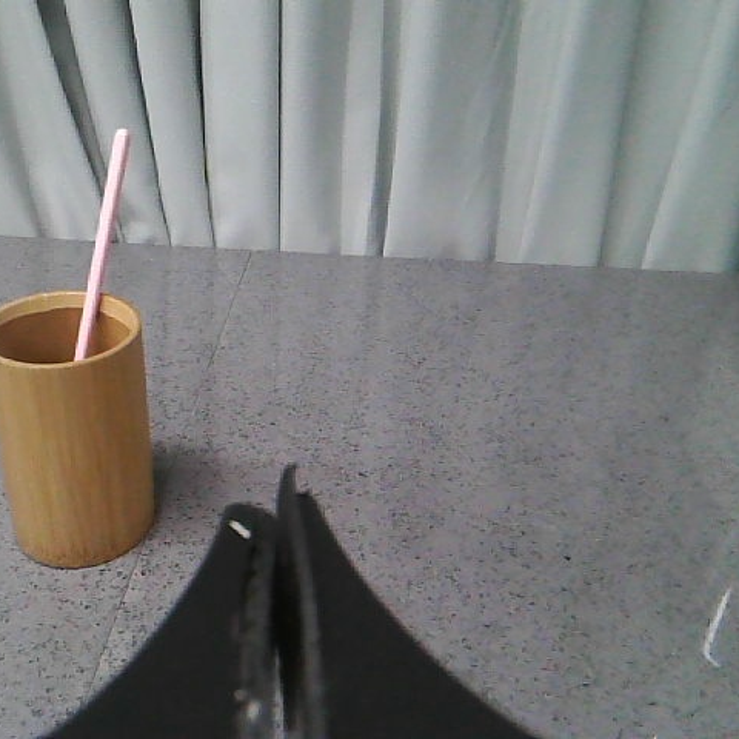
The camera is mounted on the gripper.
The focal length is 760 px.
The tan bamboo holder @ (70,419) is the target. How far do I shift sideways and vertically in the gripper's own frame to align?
Left: 96 mm / down: 89 mm
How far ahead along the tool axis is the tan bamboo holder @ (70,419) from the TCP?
Roughly 234 mm
